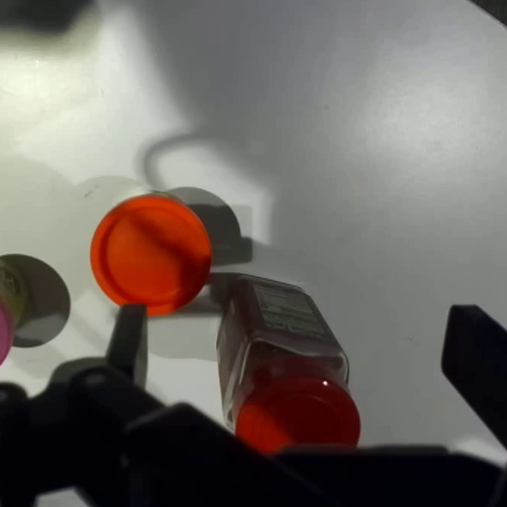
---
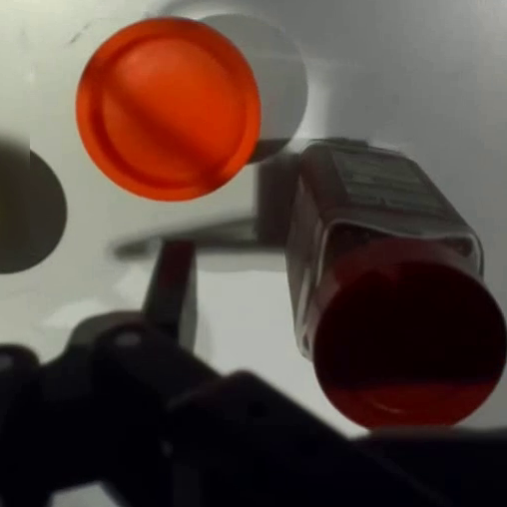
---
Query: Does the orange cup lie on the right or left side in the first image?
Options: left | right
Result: left
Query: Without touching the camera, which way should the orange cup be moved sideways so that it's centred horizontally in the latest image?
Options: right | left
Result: right
